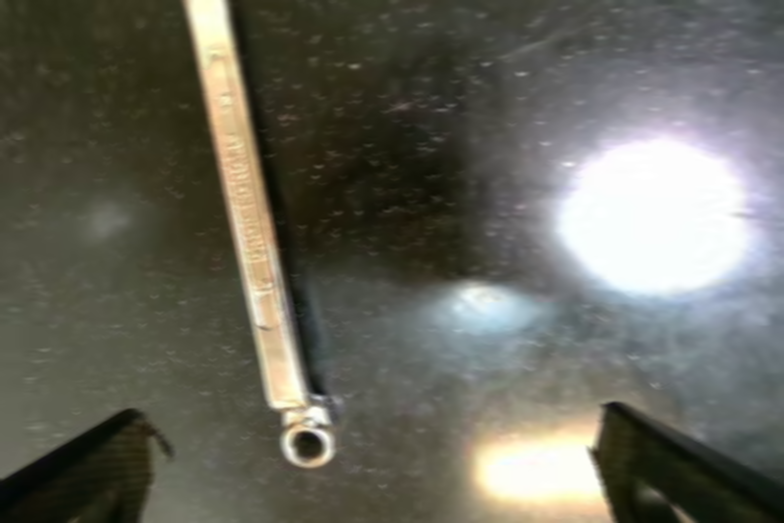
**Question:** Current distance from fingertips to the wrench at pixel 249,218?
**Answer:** approximately 7.6 cm

